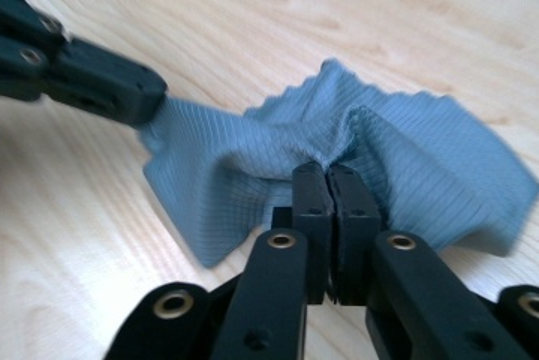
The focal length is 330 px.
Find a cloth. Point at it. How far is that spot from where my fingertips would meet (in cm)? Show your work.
Where the fingertips would meet: pixel (321, 198), depth: about 11.2 cm
Cloth: pixel (455, 191), depth: about 9.2 cm
Forward = object depth - fingertip depth = 9.2 - 11.2 = -2.0 cm
Right of the fingertips: about 3.7 cm
Down from the fingertips: about -0.3 cm
Straight-line distance = sqrt(forward^2 + right^2 + down^2) = sqrt((-2.0)^2 + 3.7^2 + (-0.3)^2) = 4.2 cm
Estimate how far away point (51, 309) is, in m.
0.140
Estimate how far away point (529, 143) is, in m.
0.163
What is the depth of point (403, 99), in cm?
17.5
